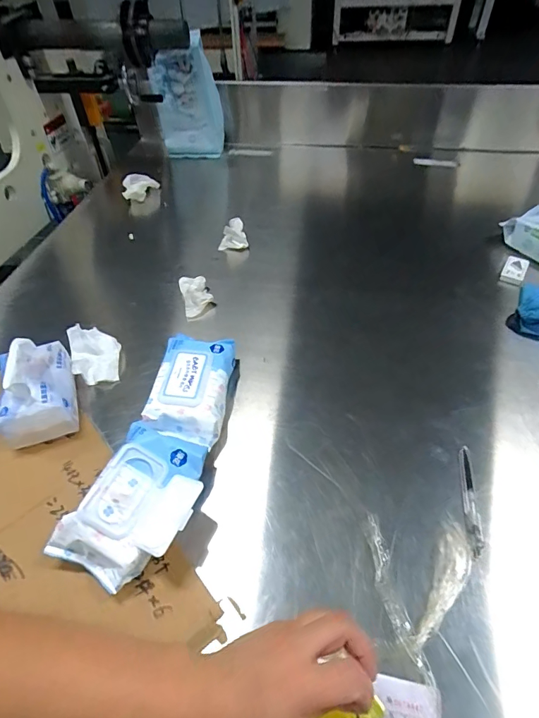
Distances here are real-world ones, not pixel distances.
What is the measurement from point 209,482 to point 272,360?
0.776 ft

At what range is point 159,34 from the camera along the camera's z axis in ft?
2.726

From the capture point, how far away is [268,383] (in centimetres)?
65.9

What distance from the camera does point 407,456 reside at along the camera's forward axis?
1.847ft

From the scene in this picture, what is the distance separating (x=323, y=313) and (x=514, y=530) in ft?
1.424

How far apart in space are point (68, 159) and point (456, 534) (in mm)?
1307

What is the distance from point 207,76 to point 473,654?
1.241 m

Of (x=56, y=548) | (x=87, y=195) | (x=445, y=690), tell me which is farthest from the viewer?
(x=87, y=195)

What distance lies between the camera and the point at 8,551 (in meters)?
0.478

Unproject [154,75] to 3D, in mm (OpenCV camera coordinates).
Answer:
(-287, -706, 1001)

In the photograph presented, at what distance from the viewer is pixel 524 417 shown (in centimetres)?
58.8

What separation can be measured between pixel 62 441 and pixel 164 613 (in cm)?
27.9

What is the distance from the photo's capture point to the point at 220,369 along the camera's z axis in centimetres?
59.4

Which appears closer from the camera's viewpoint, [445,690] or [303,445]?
[445,690]

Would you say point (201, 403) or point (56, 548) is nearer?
point (56, 548)

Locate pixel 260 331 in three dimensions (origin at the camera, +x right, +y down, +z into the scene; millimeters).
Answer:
(-16, -51, 731)

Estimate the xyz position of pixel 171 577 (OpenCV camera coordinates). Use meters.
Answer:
(-0.111, 0.249, 0.458)

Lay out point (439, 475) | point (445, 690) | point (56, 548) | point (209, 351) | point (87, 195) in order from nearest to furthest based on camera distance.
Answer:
point (445, 690) < point (56, 548) < point (439, 475) < point (209, 351) < point (87, 195)

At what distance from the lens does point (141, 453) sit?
0.487 metres

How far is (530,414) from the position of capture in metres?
0.588

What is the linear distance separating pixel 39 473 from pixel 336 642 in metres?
0.443

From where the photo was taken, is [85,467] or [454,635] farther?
[85,467]

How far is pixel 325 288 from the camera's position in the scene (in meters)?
0.789
